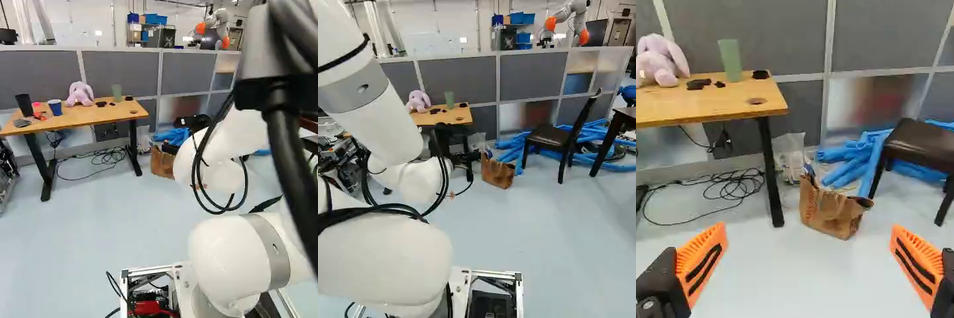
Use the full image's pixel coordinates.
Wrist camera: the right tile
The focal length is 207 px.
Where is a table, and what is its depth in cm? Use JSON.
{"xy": [710, 107], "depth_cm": 76.3}
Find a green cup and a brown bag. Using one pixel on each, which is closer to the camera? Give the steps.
Green cup: pixel (732, 59), depth ≈ 93.8 cm
Brown bag: pixel (830, 210), depth ≈ 108.0 cm
Compare the depths: 93.8 < 108.0
Closer to the camera: green cup
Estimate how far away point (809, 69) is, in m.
1.294
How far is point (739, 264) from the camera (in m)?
1.029
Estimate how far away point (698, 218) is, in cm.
124.8
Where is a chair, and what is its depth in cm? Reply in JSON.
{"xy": [918, 141], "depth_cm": 112.6}
